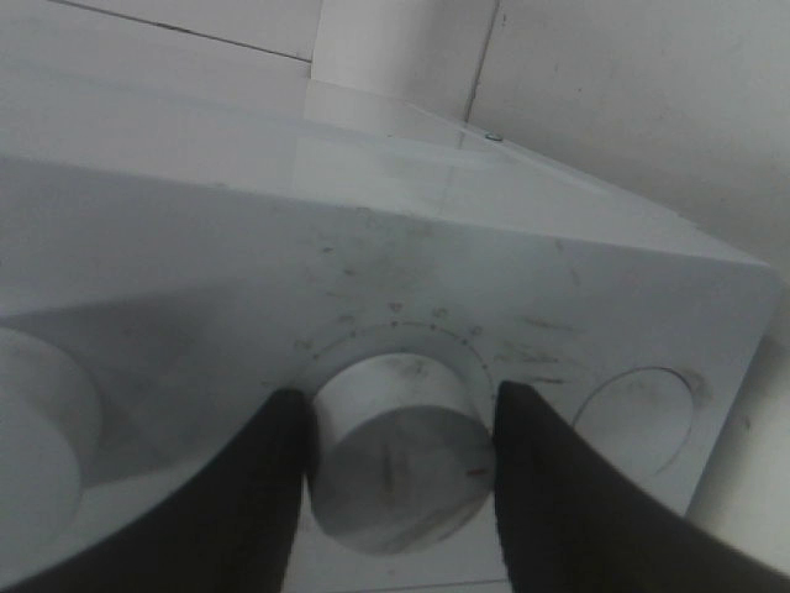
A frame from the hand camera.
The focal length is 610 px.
[request] With columns numbered from the left edge, is the column shift that would bring the round control to the centre negative or positive?
[reply] positive
[request] Which side of the image, right or left, is farther from the round control?
[reply] right
